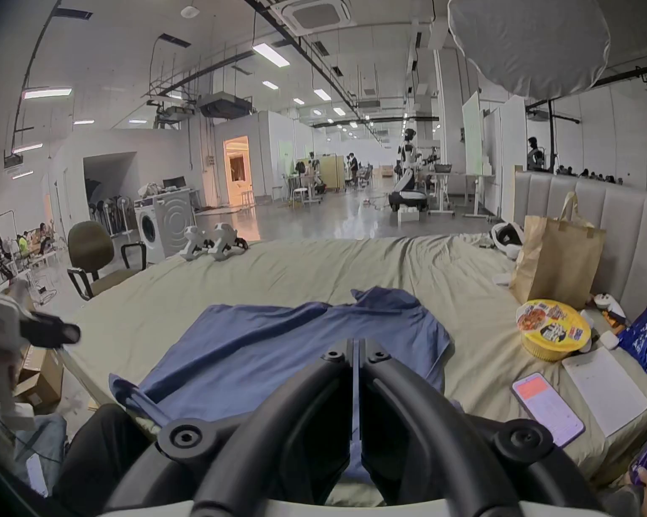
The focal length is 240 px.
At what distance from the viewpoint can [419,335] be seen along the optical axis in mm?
479

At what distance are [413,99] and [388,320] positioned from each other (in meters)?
7.559

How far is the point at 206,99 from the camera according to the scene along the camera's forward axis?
212.30 inches

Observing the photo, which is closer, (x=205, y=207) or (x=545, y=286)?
(x=545, y=286)

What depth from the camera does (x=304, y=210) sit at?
530.4 centimetres

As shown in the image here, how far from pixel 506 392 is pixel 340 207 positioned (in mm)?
5120

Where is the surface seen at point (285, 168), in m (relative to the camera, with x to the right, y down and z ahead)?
(-1.257, -2.848, 7.272)

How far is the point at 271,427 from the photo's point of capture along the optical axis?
5.4 centimetres

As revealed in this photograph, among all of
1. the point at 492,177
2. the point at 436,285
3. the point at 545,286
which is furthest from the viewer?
the point at 492,177

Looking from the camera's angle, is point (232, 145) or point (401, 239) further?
point (232, 145)

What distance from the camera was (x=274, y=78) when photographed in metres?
6.109

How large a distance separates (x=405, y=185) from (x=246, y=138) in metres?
5.504

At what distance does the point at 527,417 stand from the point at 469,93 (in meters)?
6.724

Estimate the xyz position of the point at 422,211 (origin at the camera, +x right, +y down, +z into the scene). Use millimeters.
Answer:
(1704, -806, 3856)

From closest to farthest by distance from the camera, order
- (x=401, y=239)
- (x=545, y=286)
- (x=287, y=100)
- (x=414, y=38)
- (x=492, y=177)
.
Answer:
(x=545, y=286), (x=401, y=239), (x=492, y=177), (x=414, y=38), (x=287, y=100)

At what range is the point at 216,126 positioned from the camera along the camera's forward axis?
688.9 cm

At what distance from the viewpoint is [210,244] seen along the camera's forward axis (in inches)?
51.97

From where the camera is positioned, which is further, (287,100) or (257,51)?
(287,100)

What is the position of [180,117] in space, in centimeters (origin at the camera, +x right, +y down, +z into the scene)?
(-471.4, -430.1, 589.9)

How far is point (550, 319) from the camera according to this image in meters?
0.344

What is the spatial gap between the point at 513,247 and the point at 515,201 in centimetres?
38.6

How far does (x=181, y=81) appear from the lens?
4293 mm

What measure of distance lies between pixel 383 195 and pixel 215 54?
625.4cm
